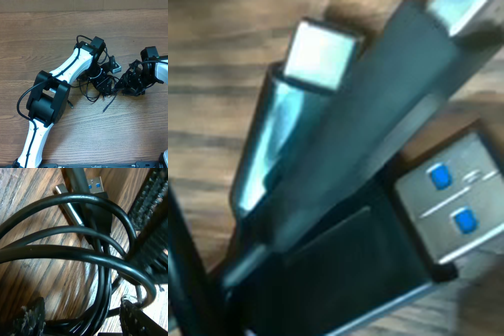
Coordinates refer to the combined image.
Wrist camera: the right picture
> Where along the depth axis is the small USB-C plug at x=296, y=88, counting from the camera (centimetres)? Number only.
8
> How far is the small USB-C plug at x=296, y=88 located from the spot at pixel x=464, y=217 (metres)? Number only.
0.03
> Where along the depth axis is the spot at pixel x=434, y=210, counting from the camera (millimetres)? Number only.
86
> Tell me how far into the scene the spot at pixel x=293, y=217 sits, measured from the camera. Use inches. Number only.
3
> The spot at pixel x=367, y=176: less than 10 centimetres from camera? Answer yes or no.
yes
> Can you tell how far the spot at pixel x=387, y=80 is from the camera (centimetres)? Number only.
7
